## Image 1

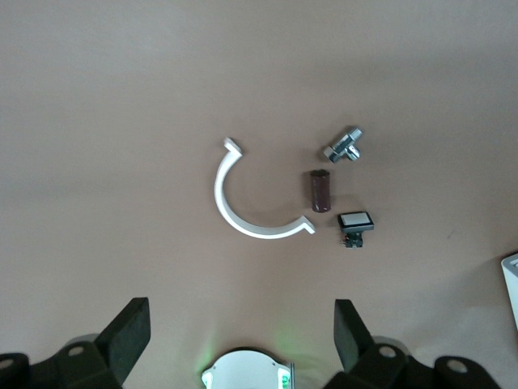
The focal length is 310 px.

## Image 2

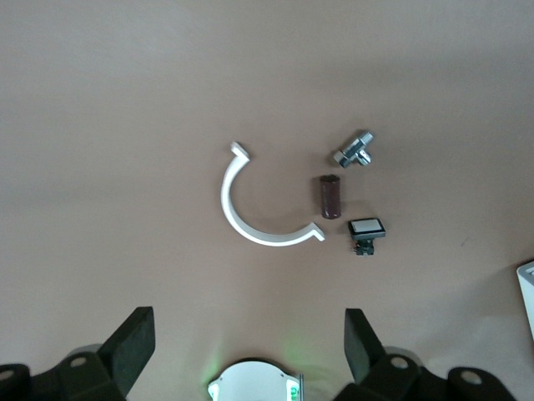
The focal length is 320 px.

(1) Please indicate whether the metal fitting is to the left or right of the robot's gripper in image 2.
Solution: right
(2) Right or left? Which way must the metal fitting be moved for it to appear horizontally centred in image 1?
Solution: left
